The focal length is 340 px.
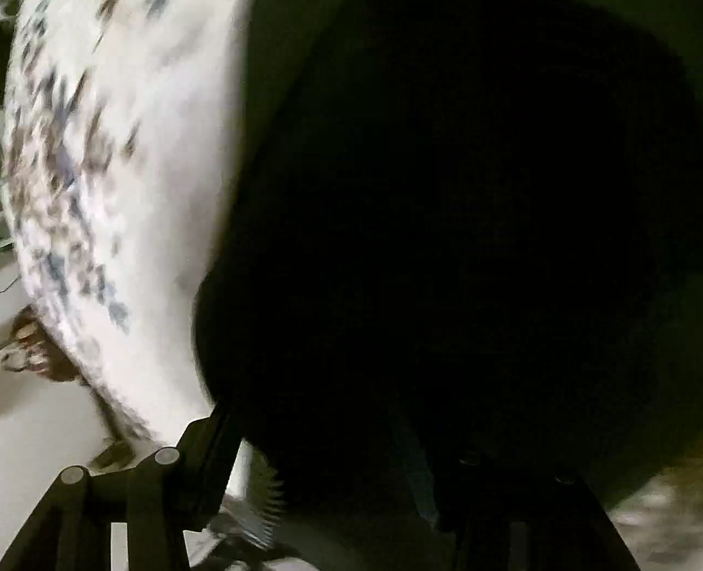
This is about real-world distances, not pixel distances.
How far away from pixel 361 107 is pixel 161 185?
0.15 m

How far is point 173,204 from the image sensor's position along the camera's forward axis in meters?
0.20

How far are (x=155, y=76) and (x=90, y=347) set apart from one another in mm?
386

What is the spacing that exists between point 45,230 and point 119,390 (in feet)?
0.83

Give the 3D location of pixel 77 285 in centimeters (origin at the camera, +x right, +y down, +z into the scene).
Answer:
(-33.3, -0.5, 31.1)

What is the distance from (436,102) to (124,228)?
9.89 inches

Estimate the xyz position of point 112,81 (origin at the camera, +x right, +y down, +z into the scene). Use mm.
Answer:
(-181, -166, 178)

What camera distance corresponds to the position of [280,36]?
13.1 centimetres

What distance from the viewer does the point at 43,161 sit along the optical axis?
0.25m

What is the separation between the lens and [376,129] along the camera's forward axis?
125 millimetres

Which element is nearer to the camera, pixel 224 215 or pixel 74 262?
pixel 224 215

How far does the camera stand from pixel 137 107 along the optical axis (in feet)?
0.59

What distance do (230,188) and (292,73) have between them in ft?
0.25

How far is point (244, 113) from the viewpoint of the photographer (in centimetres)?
15.6

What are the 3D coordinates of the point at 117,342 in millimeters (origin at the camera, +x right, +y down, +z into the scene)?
(-269, 63, 316)

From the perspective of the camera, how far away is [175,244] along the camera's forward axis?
21.5cm

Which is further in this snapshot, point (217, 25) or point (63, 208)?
point (63, 208)

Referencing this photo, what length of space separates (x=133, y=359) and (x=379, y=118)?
0.35 metres

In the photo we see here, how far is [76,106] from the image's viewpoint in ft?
0.66

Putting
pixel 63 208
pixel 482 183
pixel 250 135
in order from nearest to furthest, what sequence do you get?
1. pixel 482 183
2. pixel 250 135
3. pixel 63 208

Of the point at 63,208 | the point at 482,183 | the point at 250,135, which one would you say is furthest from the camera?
the point at 63,208

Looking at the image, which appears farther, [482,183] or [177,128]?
[177,128]

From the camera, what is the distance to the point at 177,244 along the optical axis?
0.21 meters
